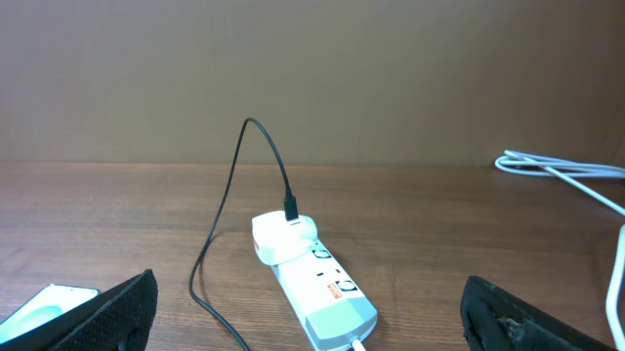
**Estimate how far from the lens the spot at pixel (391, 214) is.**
18.8 inches.

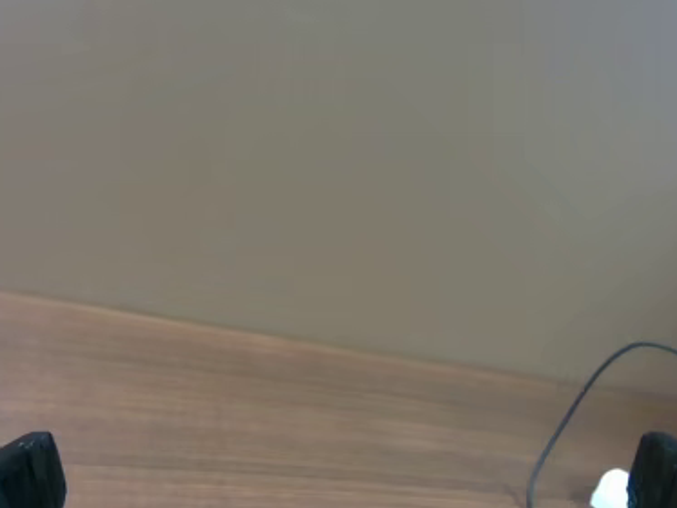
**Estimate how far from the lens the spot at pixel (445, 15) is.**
23.2 inches.

